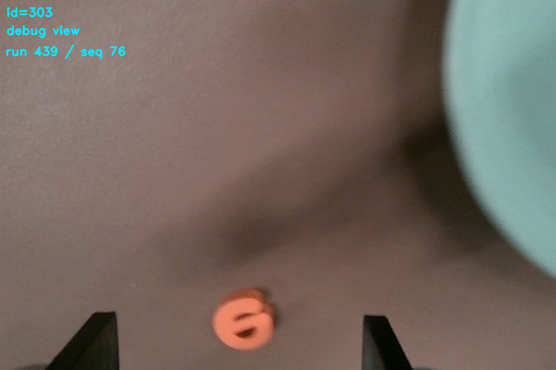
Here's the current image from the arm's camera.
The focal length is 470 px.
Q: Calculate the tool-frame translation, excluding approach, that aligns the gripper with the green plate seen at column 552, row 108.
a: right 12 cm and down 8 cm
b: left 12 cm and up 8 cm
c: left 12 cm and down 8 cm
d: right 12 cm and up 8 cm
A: d: right 12 cm and up 8 cm
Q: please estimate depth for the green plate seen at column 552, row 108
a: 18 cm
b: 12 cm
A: a: 18 cm
